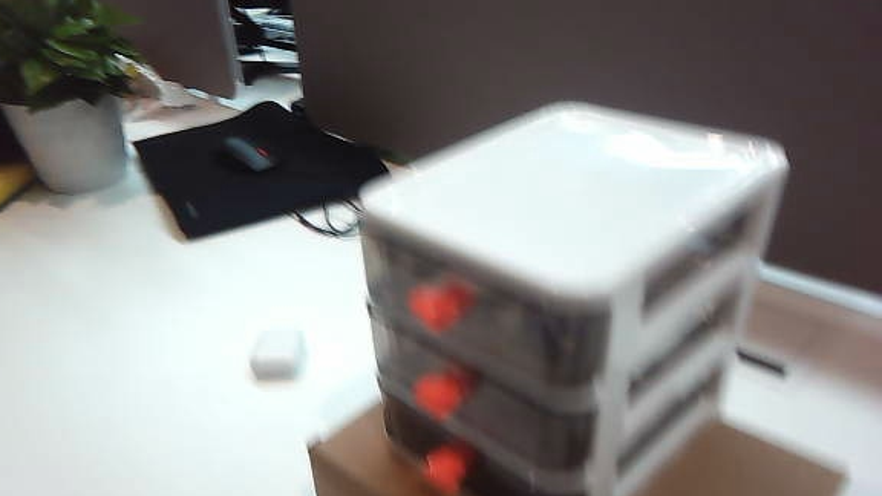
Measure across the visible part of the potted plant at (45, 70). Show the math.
Physical size ~ 19.2 cm
Endpoints: (5, 111), (109, 8)
Apparent size = sqrt((109 - 5)**2 + (111 - 8)**2) = 146 px
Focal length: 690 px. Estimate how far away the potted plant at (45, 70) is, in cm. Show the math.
Depth = focal length * physical size / apparent size = 690 * 19.2 / 146 = 90.7 cm
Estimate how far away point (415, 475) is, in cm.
38.1
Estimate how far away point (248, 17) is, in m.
1.446
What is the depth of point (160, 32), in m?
1.349
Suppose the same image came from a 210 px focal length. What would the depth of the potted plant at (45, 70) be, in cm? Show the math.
Depth = focal length * physical size / apparent size = 210 * 19.2 / 146 = 27.6 cm
